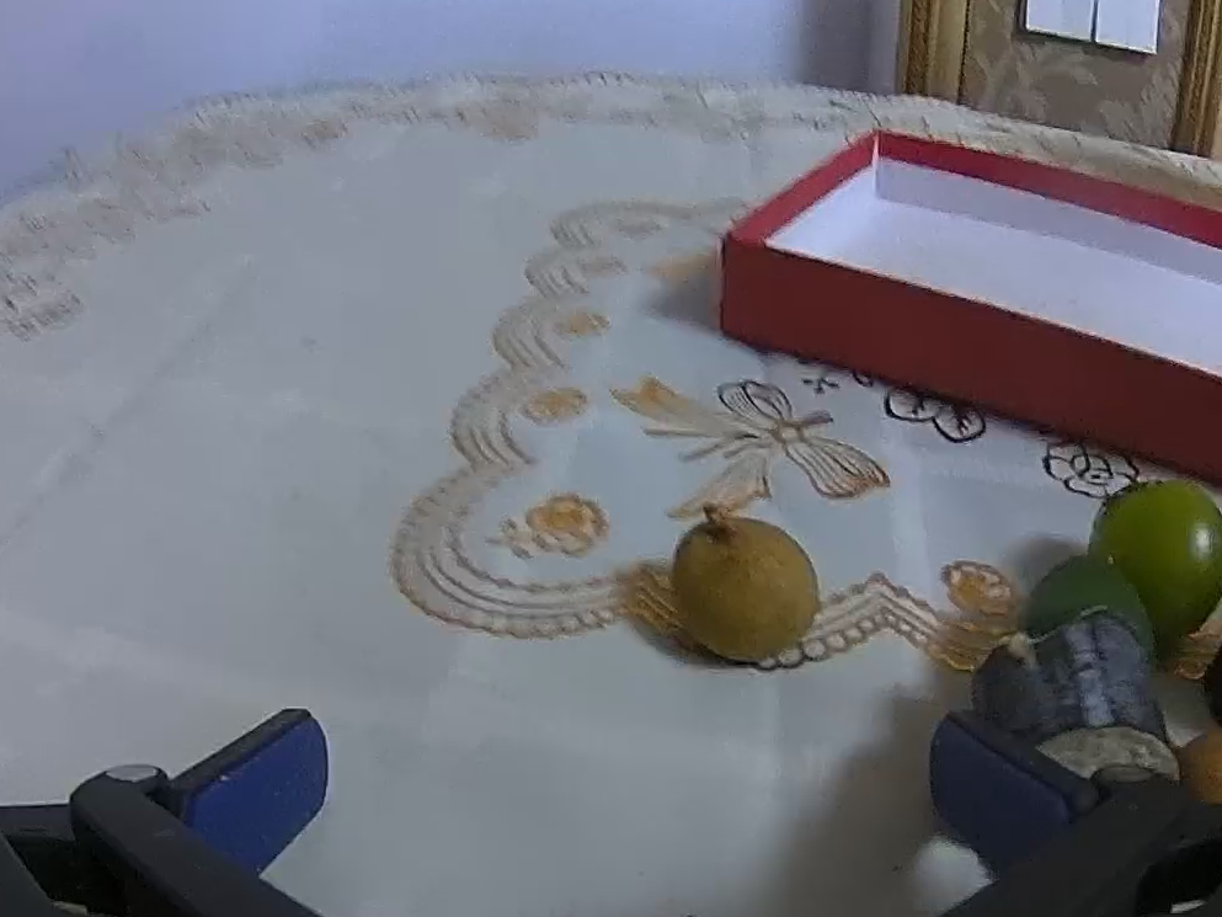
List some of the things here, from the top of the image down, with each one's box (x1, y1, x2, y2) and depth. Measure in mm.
- green fruit: [671, 508, 818, 662]; 169 mm
- green fruit: [1023, 555, 1154, 651]; 159 mm

